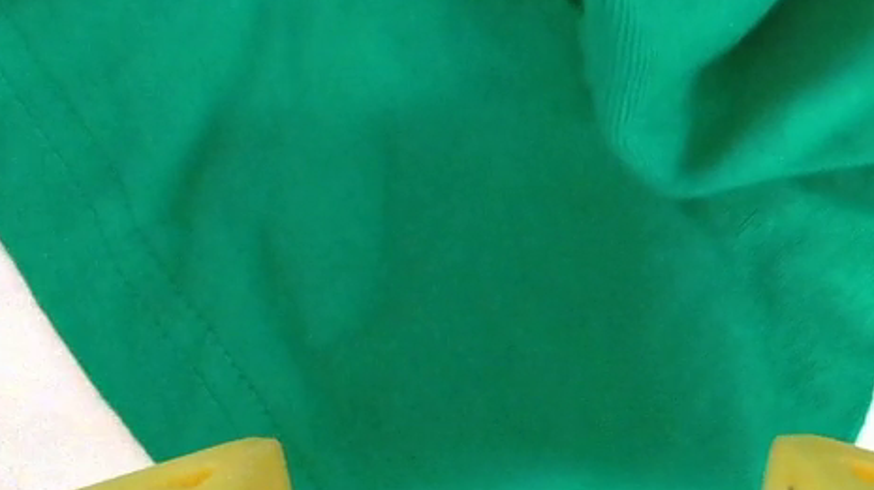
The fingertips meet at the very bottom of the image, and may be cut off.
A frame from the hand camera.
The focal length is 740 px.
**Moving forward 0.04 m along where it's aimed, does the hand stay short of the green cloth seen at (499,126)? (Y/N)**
Y

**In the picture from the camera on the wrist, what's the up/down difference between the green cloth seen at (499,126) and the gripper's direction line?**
up by 0.023 m

